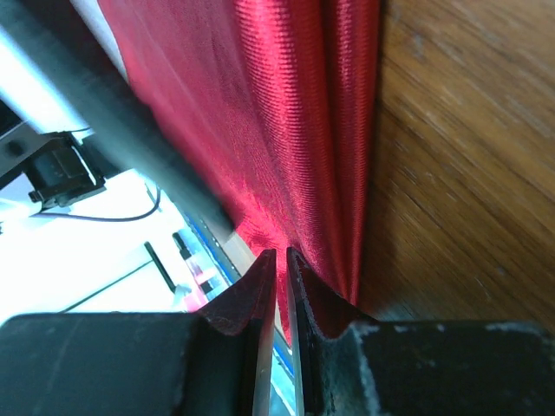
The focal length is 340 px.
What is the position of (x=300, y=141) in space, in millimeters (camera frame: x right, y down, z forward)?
(4, -16, 78)

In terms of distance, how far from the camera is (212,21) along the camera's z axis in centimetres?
9.9

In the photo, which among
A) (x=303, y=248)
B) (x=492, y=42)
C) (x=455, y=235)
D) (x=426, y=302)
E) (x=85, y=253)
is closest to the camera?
(x=492, y=42)

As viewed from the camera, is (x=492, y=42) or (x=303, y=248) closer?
(x=492, y=42)

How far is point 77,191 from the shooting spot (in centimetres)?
42.4

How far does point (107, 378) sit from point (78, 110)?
0.063m

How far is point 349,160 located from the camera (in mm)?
75

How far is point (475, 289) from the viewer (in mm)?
67

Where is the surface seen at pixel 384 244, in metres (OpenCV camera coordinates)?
(0.025, 0.008, 0.086)

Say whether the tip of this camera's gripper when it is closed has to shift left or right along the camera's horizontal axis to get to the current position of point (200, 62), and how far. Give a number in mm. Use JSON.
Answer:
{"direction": "left", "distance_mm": 29}

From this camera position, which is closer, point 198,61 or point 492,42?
point 492,42

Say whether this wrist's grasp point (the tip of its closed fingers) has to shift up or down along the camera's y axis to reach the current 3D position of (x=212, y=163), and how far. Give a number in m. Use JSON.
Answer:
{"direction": "up", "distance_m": 0.044}

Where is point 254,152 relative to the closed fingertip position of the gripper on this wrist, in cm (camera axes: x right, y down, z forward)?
(-1.0, -4.0, -2.2)

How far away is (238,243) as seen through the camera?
0.265m

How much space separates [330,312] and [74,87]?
7.5 cm

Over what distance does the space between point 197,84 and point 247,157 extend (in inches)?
1.46

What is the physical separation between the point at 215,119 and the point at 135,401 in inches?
4.91

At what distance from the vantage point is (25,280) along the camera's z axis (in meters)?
2.387

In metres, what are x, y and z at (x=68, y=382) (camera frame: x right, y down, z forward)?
(-0.019, 0.015, 0.030)

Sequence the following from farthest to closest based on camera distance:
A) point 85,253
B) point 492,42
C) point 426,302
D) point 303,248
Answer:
point 85,253
point 303,248
point 426,302
point 492,42

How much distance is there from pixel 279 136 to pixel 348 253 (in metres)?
0.040

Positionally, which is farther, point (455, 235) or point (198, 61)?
point (198, 61)

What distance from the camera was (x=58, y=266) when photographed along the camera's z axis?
2450 mm

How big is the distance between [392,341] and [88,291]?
3.063 metres

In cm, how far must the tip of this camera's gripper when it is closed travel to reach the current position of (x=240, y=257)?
14.8

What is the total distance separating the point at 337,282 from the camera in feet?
0.330

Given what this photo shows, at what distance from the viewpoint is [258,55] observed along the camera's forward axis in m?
0.068
